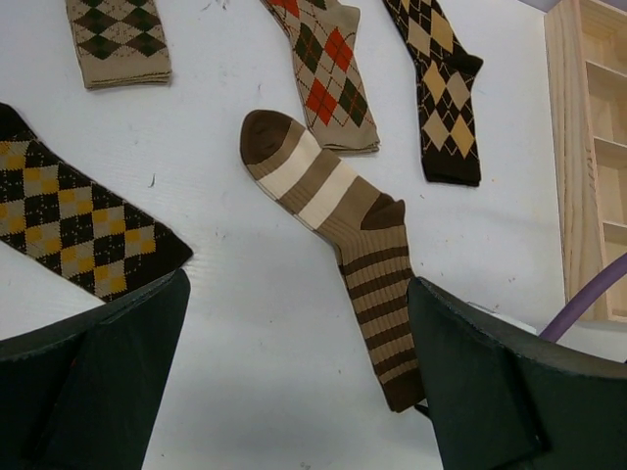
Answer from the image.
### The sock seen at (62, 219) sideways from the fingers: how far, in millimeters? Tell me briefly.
Just about 195 millimetres to the left.

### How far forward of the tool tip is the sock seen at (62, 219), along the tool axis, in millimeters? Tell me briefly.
120 millimetres forward.

